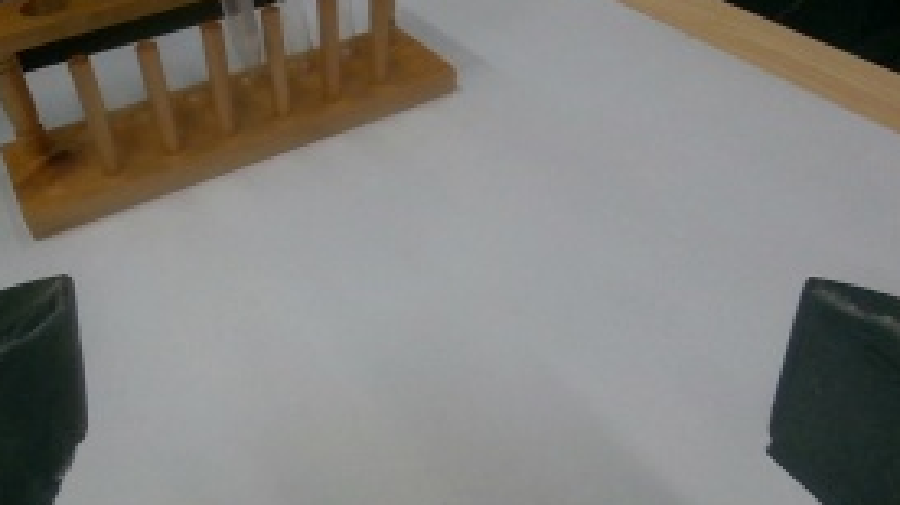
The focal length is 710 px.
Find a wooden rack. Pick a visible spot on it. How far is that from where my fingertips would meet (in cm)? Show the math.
Where the fingertips would meet: at (410, 304), depth ≈ 11.2 cm
Wooden rack: at (89, 167), depth ≈ 34.7 cm
Ahead = object depth - fingertip depth = 34.7 - 11.2 = 23.5 cm
Right of the fingertips ≈ -13.8 cm
Down from the fingertips ≈ -5.3 cm
Total distance = √(ahead² + right² + down²) = √(23.5² + (-13.8)² + (-5.3)²) = 27.8 cm
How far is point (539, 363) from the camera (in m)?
0.268
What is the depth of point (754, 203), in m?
0.327
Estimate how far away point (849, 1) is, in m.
1.303
